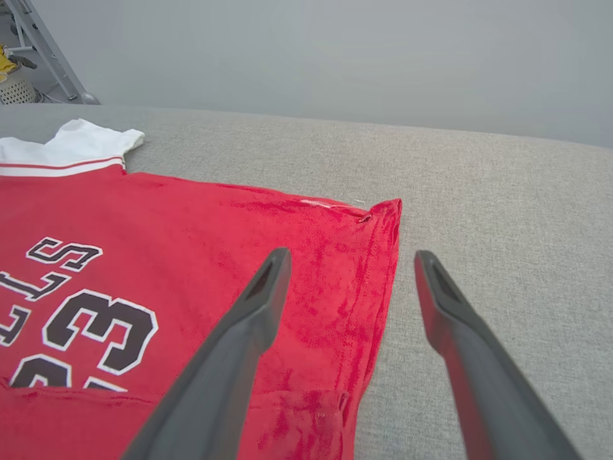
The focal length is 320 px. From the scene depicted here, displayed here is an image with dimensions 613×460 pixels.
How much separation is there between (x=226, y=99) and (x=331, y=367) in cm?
62.7

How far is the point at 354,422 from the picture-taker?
0.173 m

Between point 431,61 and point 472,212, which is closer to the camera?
point 472,212

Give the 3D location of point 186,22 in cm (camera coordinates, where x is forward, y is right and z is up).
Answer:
(57.3, -21.5, 37.2)

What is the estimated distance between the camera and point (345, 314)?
0.210 meters

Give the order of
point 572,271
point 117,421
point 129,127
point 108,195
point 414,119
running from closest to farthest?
point 117,421 < point 572,271 < point 108,195 < point 129,127 < point 414,119

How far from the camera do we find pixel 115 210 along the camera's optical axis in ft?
0.981

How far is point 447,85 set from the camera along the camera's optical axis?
19.46 inches

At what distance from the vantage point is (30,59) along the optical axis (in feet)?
4.631

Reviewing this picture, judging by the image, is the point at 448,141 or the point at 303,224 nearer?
the point at 303,224

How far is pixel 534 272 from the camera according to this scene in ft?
0.715

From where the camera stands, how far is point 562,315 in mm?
195

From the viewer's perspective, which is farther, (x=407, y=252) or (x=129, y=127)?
(x=129, y=127)

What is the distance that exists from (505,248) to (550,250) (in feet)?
0.120

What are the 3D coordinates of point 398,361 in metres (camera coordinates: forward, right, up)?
(0.191, 0.057, -0.082)

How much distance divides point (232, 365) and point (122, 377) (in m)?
0.178

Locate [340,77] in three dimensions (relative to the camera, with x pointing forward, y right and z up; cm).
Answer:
(54.9, 5.9, 27.0)

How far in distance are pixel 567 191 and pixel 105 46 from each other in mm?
857

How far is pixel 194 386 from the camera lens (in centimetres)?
6.4

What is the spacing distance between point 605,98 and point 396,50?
0.333 meters

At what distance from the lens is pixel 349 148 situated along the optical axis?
348mm

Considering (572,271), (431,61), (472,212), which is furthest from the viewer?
(431,61)

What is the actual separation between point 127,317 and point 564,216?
359mm
